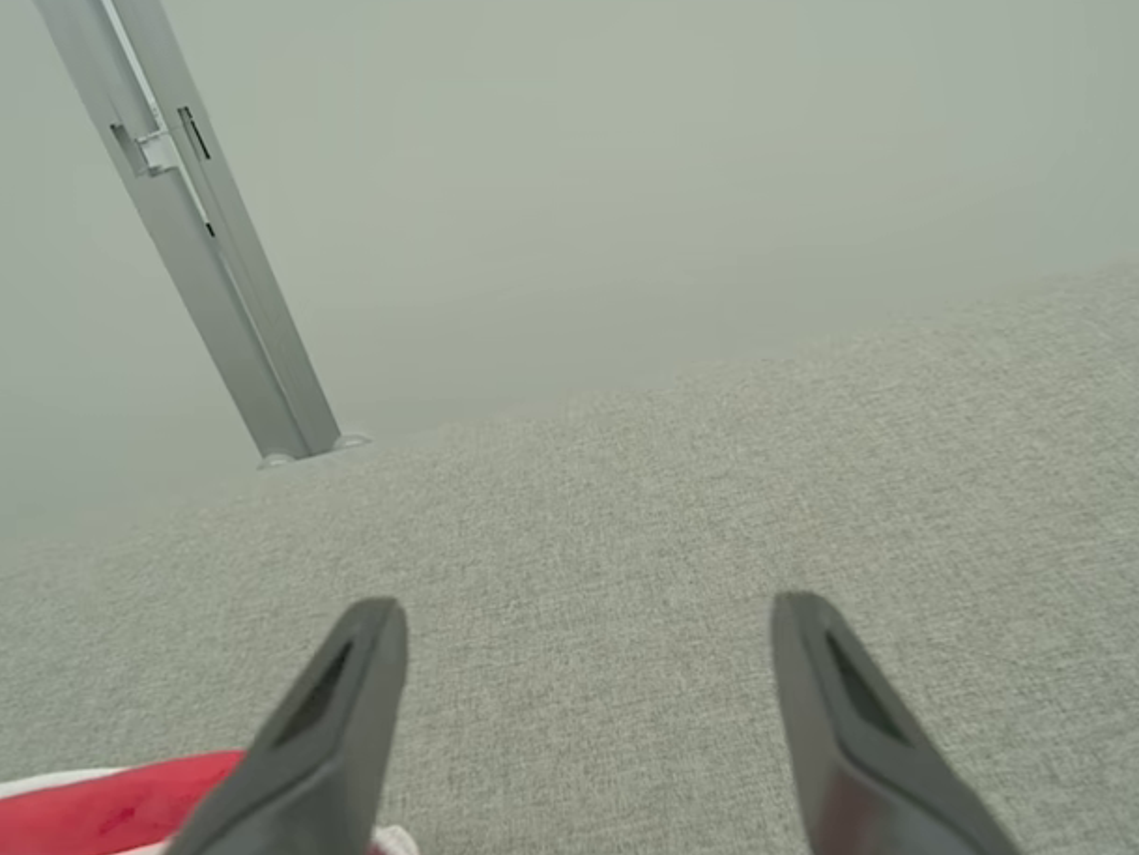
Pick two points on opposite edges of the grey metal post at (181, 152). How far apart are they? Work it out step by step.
Actual span ≈ 7.6 cm
Edge pixels: (121, 180), (215, 137)
Apparent span = sqrt((215 - 121)^2 + (180 - 137)^2) = 103 px
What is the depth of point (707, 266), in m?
0.69
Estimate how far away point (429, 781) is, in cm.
23.9
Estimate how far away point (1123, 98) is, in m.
0.63
